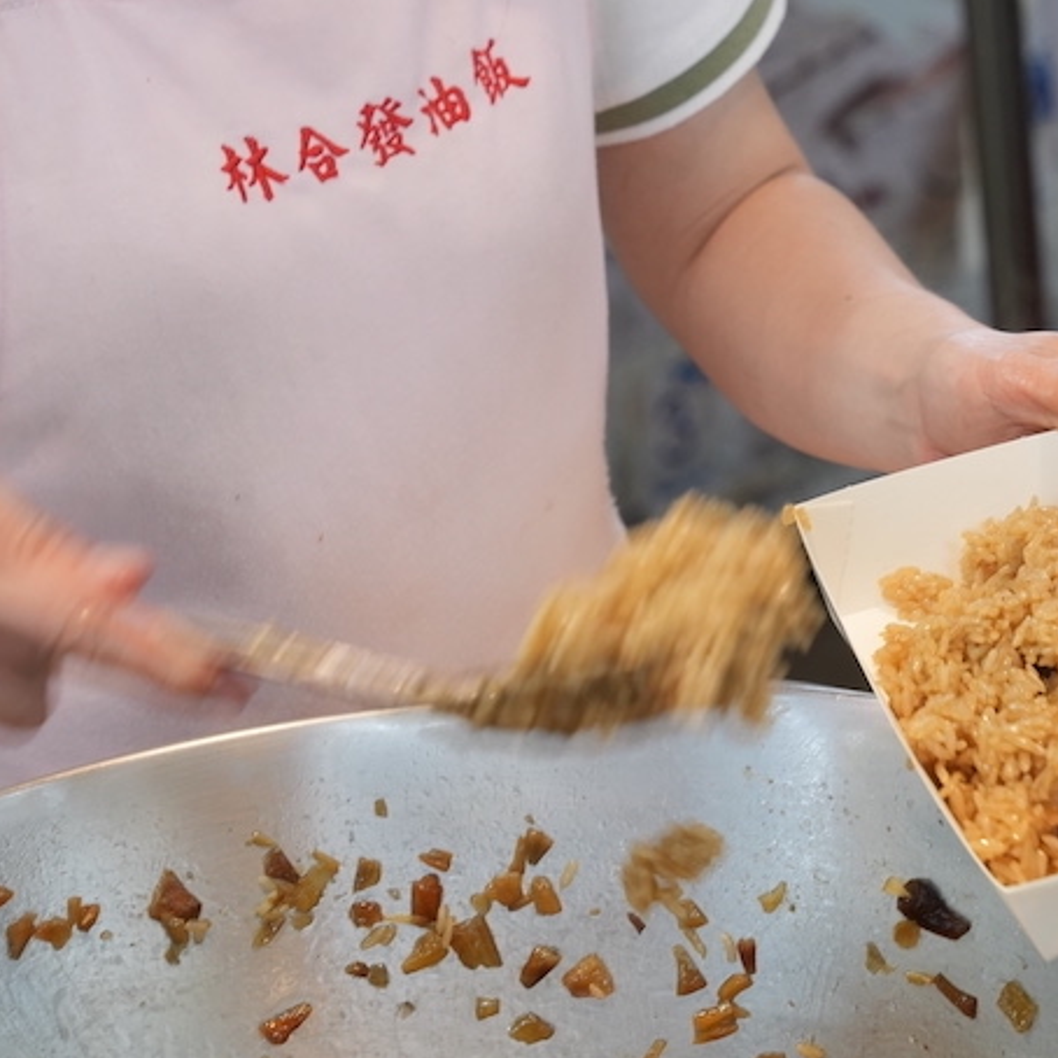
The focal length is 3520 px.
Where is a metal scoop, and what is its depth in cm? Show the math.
Location: (600, 635)
Opposite edges: (236, 667), (814, 597)
Size in the image = sqrt((814 - 236)^2 + (667 - 597)^2) = 582 px
Real size: about 16.4 cm
Distance from the camera = focal length * real size / size in the image = 3520 * 16.4 / 582 = 99.2 cm
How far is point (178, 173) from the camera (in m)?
1.127
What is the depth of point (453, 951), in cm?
105.4
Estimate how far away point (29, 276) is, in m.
1.102
